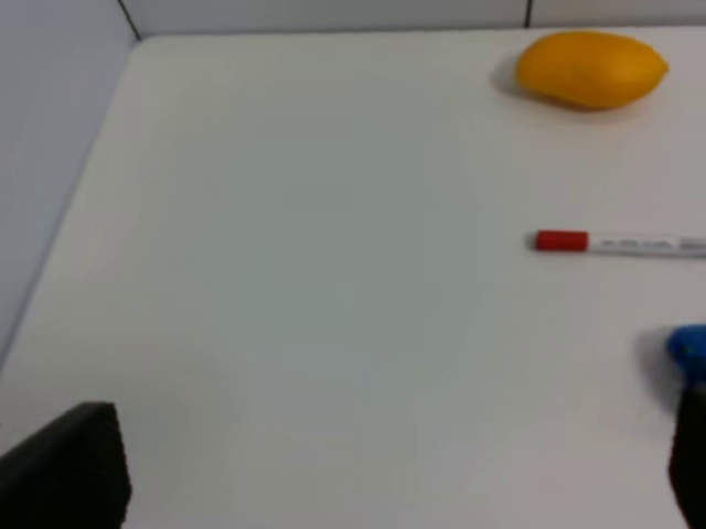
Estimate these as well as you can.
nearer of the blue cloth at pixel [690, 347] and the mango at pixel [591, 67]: blue cloth
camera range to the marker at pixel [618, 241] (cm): 51.1
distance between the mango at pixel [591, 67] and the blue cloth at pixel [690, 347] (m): 0.239
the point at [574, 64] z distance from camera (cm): 55.3
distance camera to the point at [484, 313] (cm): 49.1
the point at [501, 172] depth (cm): 56.1
